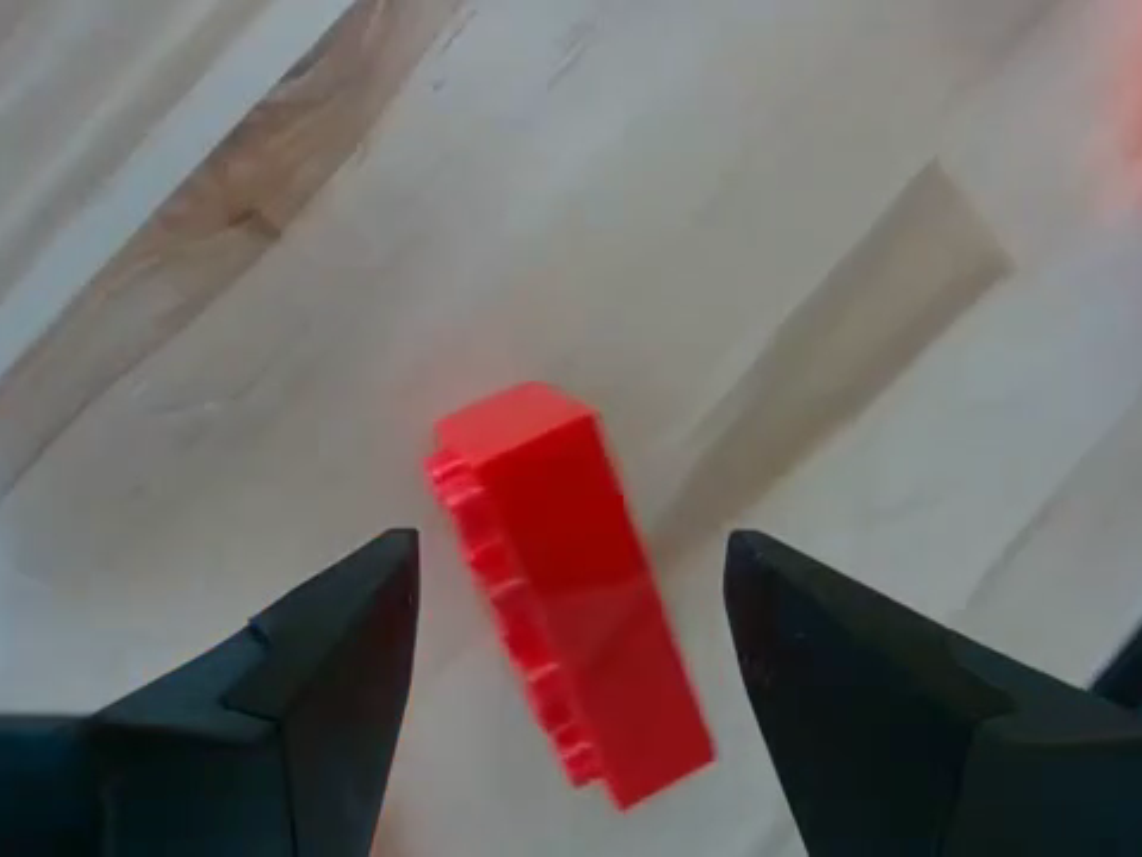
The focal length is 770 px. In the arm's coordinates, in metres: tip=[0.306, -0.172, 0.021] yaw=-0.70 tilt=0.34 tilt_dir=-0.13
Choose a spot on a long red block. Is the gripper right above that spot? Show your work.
Long red block: at (574, 586)
Where the gripper would land: (578, 563)
Error right in the image ≈ -0.001 m
Error up in the image ≈ -0.003 m
Image right, in the arm's axes = (cos(yaw), sin(yaw)) = (cos(-0.70), sin(-0.70)) = (0.765, -0.644)
Image up, in the arm's axes = (-sin(yaw), cos(yaw)) = (0.644, 0.765)
Move = error right × image right + error up × image up = -0.001 × (0.765, -0.644) + (-0.003) × (0.644, 0.765) = (-0.003, -0.002) m
Goal = tip + move = (0.306, -0.172) + (-0.003, -0.002) = (0.303, -0.174) m
Length of the move = √((-0.003)² + (-0.002)²) = 0.004 m
Lined up (within 0.02 m)? 0.004 < 0.02, so yes
